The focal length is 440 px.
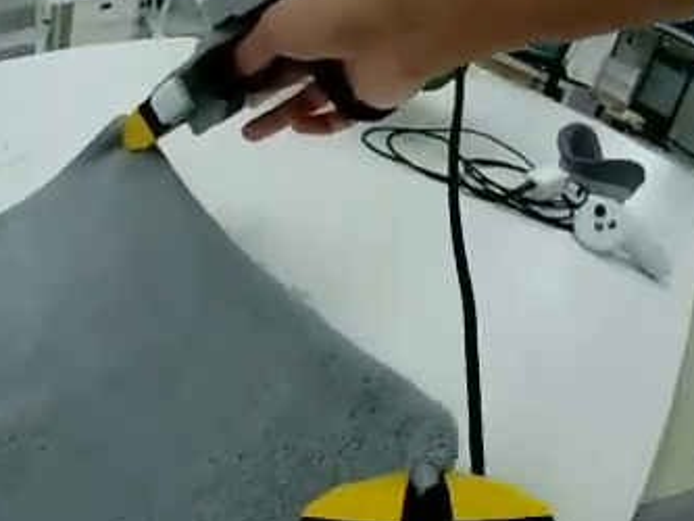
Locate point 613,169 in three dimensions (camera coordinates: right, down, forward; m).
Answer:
(0.379, -0.138, 0.549)

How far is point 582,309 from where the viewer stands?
348 mm

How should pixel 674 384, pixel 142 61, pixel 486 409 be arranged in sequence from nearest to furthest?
pixel 486 409
pixel 674 384
pixel 142 61

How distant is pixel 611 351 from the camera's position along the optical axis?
0.30 metres

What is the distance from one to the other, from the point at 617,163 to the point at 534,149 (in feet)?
0.77

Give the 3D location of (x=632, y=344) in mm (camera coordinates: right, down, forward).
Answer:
(242, 73, 318)

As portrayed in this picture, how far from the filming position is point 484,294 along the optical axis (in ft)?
1.11

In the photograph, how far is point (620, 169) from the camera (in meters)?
0.55

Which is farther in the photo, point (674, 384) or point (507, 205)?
point (507, 205)

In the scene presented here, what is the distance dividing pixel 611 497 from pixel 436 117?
0.69 meters

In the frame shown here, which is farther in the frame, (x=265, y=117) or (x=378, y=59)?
(x=265, y=117)

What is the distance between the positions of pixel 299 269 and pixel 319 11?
0.605 feet

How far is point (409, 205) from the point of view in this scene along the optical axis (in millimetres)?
440

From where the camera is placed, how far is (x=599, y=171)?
0.56m

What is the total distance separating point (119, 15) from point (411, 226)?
2.66 meters

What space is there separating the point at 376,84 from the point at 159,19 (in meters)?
2.84

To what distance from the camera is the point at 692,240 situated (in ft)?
1.96

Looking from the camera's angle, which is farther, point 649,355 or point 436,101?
point 436,101

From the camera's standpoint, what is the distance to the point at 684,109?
4.60 m

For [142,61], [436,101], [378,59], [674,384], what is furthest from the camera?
[436,101]

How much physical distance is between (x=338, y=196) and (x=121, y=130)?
0.21 m

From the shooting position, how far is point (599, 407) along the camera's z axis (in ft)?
0.82

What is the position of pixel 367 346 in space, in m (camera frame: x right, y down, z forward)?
(0.012, 0.053, 0.268)
